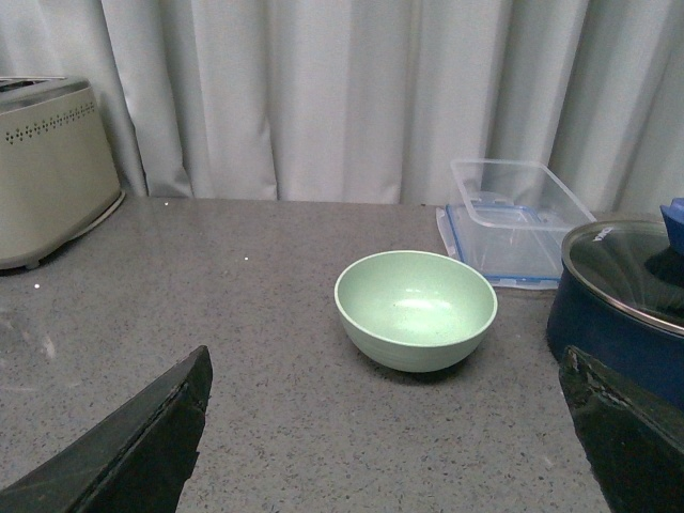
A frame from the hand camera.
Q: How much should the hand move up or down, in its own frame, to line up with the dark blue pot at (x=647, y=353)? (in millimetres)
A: 131 millimetres down
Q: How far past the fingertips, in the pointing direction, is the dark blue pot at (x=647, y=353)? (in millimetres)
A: 146 millimetres
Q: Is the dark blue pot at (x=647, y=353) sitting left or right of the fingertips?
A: Right
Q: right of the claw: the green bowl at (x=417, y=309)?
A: Yes
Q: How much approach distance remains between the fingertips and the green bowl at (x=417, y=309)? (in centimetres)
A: 26.2 centimetres
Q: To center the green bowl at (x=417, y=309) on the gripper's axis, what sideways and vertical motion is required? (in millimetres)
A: 64 millimetres right, 179 millimetres down
